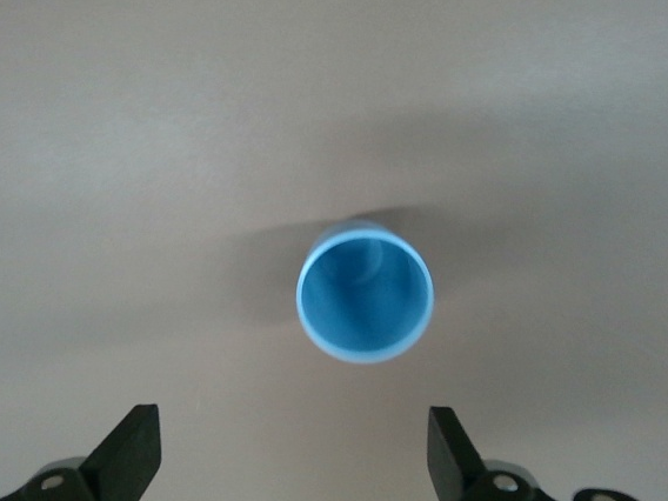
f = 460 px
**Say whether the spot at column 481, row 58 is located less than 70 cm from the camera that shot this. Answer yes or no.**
Yes.

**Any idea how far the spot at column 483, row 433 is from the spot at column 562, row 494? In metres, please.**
Close to 0.103 m.

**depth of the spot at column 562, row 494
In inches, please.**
Its depth is about 16.4 in.

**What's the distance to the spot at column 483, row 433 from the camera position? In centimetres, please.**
It's 39.8 cm away.

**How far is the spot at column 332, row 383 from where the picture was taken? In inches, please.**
It's 15.0 in away.

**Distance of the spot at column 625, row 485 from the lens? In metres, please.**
Around 0.417 m.

